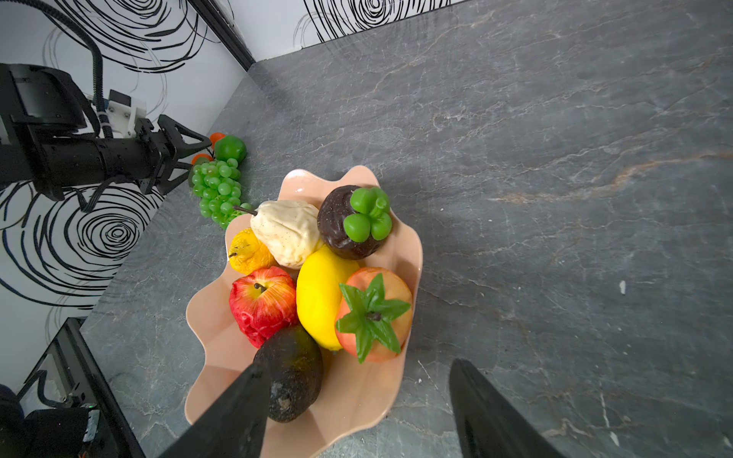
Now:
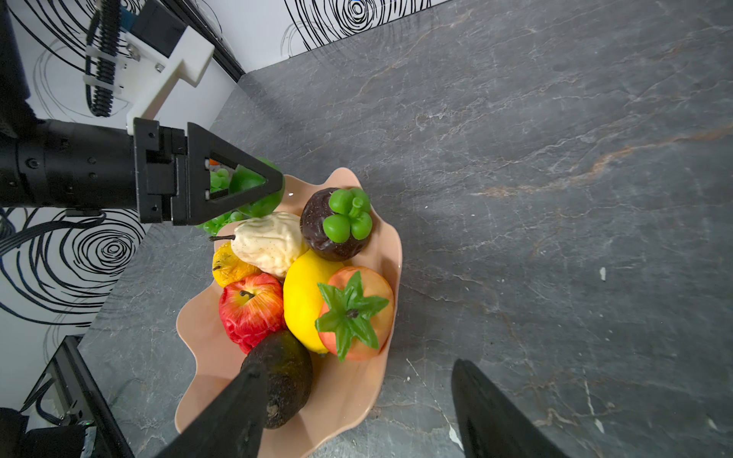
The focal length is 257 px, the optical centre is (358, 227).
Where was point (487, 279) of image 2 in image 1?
[503, 286]
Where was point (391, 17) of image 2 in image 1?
[408, 13]
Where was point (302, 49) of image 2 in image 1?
[316, 41]
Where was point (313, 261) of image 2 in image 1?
[329, 258]
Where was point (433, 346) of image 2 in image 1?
[445, 350]
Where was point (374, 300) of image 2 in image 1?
[395, 303]
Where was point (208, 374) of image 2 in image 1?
[217, 366]
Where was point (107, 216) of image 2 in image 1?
[112, 200]
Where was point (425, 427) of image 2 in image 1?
[436, 430]
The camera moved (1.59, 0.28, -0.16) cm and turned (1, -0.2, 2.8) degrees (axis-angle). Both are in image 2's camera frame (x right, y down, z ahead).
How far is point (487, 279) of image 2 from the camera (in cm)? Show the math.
Same point in image 1: (503, 286)
Lens distortion: small
With the camera's turn undone = (503, 286) rotated by (-1, 0.2, -2.8) degrees = (508, 284)
Disparity in x = 508 - 487 = 21 px
Pixels from centre = 508 - 358 = 150 px
Depth = (focal length * move right - pixels from centre * move ahead) / disparity = (257 * 1.59 - 150 * (-0.16)) / 21 = (408.63 - (-24)) / 21 = 432.63 / 21 = 20.6 cm
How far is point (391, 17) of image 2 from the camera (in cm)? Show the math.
Same point in image 1: (408, 13)
Lens distortion: small, but non-square pixels can throw off triangulation
Estimated depth: about 49.8 cm
